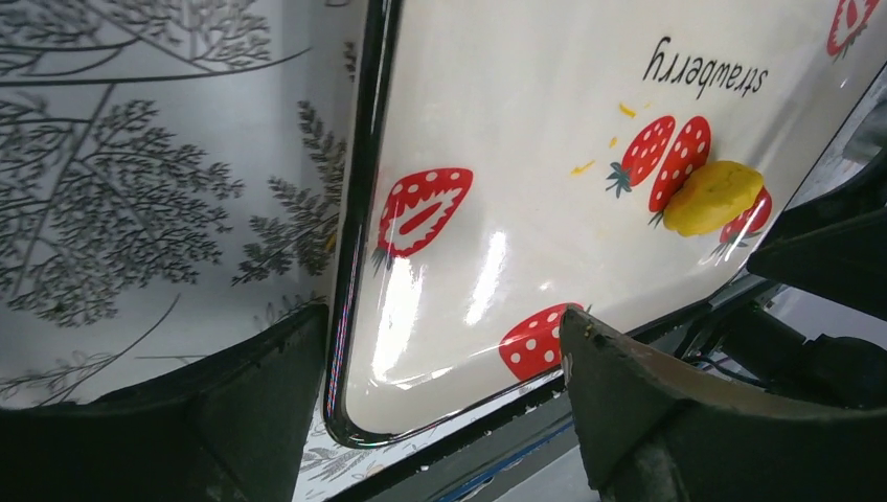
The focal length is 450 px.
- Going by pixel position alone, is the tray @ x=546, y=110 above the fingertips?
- Yes.
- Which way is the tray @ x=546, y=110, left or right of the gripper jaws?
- Right.
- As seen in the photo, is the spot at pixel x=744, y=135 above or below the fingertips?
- Above.
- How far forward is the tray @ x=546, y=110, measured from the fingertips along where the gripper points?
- 5 cm.
